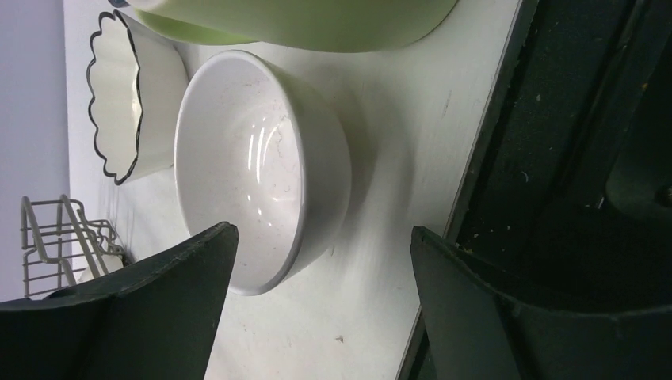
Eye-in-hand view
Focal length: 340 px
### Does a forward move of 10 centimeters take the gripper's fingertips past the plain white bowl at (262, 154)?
Yes

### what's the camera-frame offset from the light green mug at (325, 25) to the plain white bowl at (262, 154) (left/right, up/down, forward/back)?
Left: 4.1 centimeters / down: 2.6 centimeters / forward: 10.9 centimeters

